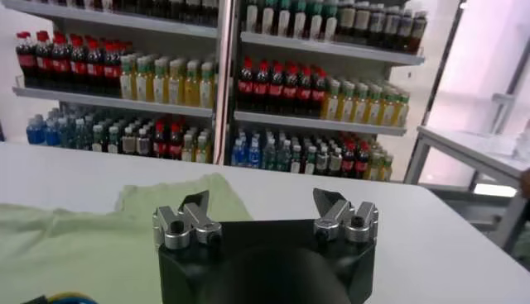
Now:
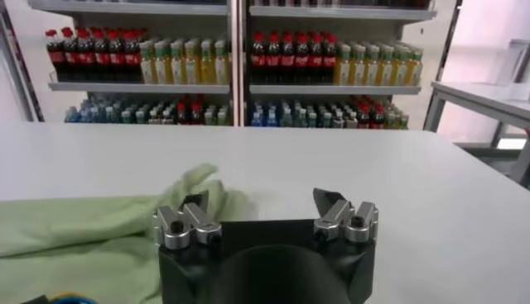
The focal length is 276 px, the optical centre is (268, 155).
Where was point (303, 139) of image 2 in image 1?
[285, 187]
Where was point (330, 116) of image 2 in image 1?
[314, 150]
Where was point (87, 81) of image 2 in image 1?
[58, 90]
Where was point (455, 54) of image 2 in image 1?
[440, 101]
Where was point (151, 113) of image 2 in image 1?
[126, 130]
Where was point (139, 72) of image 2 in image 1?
[117, 86]
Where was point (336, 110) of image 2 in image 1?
[321, 144]
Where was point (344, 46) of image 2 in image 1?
[334, 82]
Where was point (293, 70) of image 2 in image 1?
[280, 100]
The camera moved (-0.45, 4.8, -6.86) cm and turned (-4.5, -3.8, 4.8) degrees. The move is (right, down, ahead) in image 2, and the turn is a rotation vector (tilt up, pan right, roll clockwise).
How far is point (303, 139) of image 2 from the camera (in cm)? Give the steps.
In image 1: (285, 187)
Lens distortion: small
With the camera's turn undone = (285, 187) rotated by (4.5, 3.8, -4.8) degrees = (305, 163)
Parallax in y = 163 - 139 = 24 px
Pixels from centre = 163 - 155 = 8 px
Depth = (focal length · move down - pixels from centre · move ahead) / parallax = (276 · 4.8 - 8 · (-6.86)) / 24 = (1324.8 - (-54.88)) / 24 = 1379.68 / 24 = 57.5 cm
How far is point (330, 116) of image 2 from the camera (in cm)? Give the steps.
In image 1: (314, 150)
Lens distortion: small
With the camera's turn undone = (314, 150) rotated by (4.5, 3.8, -4.8) degrees = (332, 123)
Parallax in y = 123 - 116 = 7 px, too small to triangulate
Depth ≈ 145.1 cm
